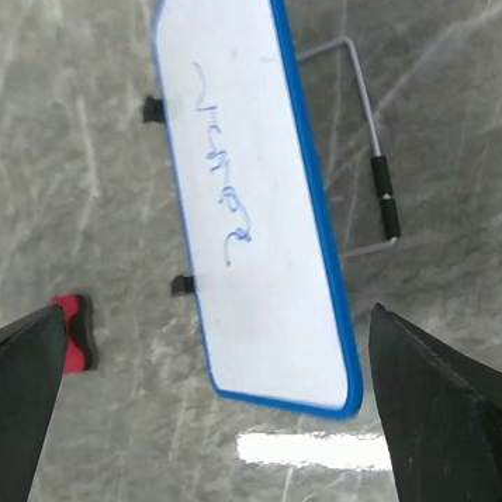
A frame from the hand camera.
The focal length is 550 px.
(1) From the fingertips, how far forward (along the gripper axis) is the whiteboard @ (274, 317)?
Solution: roughly 0.078 m
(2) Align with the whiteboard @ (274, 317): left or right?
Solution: right
